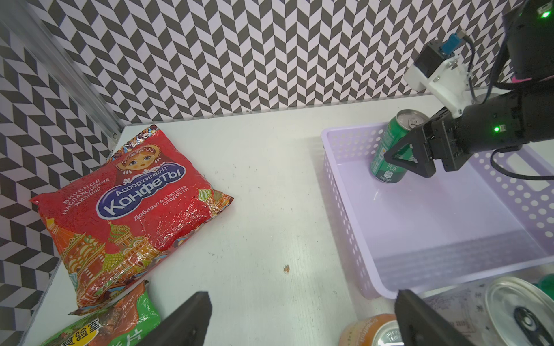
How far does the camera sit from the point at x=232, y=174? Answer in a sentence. Measured from the camera, the point at x=232, y=174 is 39.2 cm away.
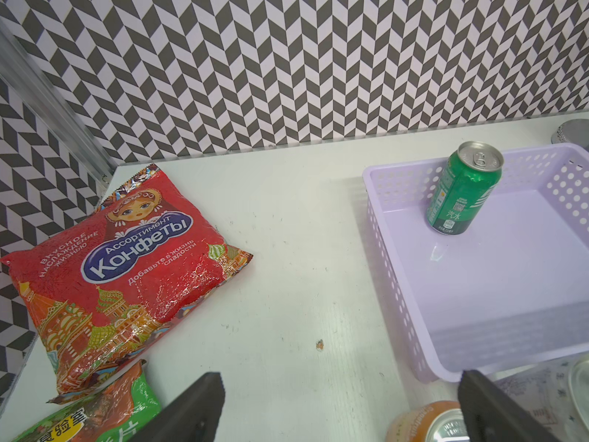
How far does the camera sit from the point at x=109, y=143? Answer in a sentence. Measured from the camera, the point at x=109, y=143 is 53.4 cm away.
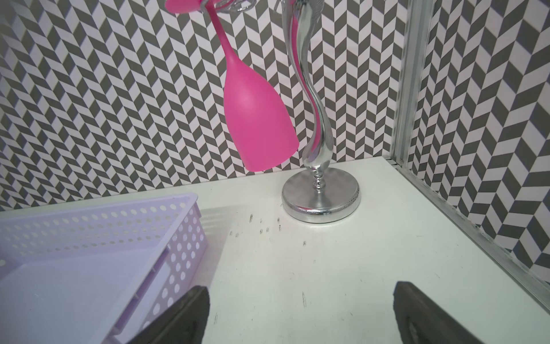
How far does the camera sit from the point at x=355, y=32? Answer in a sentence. Measured from the camera, the point at x=355, y=32 is 39.1 cm away.
